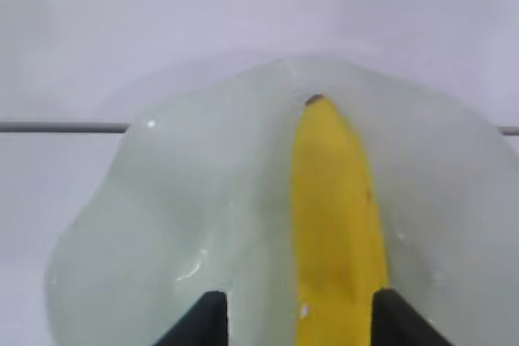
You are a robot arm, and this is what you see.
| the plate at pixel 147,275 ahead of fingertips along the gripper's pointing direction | 9 cm |
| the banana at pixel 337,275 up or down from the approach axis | down |
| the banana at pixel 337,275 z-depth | 19 cm |
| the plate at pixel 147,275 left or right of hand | left |
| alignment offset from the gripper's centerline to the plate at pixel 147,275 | 7 cm to the left, 4 cm down |
